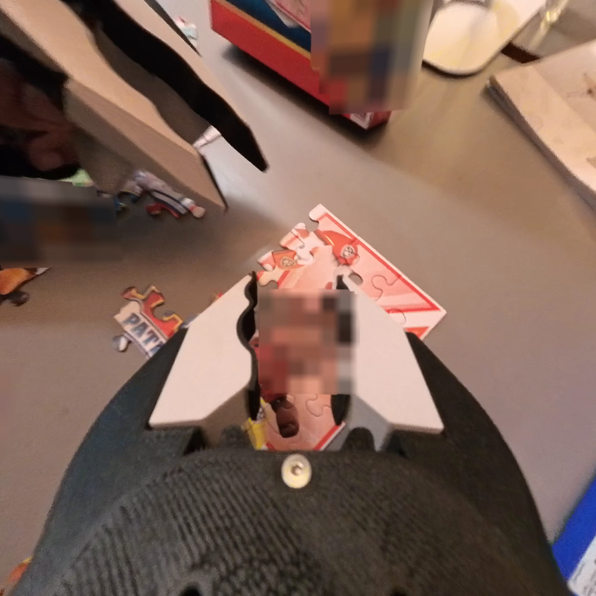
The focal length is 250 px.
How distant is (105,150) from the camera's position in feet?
0.379

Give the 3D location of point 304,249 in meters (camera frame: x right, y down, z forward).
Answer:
(0.004, -0.035, 0.182)

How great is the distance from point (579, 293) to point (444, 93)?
196 millimetres

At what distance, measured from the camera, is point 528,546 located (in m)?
0.044

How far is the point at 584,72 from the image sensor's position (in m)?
0.216

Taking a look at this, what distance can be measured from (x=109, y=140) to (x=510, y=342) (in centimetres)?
23.9

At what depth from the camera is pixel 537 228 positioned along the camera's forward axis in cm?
18.3

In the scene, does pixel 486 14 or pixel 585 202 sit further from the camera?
pixel 486 14

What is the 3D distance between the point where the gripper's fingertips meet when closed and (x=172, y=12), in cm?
32.9

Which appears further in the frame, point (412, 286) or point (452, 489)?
point (412, 286)

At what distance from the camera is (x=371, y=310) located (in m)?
0.102

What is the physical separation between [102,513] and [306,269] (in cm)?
15.0

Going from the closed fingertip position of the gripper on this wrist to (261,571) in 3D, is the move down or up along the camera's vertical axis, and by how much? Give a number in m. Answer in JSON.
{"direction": "down", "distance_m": 0.056}

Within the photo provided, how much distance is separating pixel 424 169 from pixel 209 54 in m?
0.233

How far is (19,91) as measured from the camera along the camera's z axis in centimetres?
11.7

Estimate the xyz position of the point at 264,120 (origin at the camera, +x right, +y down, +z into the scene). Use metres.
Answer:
(-0.030, -0.155, 0.218)

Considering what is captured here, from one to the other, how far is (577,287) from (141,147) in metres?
0.268

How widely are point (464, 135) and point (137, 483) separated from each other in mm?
291

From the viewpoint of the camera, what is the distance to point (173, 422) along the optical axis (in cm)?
6.2

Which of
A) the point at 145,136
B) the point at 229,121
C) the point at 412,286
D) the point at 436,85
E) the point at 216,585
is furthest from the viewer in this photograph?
the point at 436,85

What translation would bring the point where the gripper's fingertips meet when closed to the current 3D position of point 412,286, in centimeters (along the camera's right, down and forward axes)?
(7.9, 0.6, 2.0)

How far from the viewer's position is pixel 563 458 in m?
0.141

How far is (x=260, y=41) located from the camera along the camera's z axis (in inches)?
8.09

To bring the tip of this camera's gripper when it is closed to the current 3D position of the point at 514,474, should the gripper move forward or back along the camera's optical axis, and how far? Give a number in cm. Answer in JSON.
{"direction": "back", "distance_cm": 10.0}

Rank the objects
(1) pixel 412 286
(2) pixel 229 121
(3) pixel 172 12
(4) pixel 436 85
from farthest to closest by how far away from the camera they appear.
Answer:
(3) pixel 172 12
(4) pixel 436 85
(1) pixel 412 286
(2) pixel 229 121

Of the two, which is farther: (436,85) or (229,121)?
(436,85)

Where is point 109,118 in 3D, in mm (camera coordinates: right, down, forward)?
(-71, -68, 94)
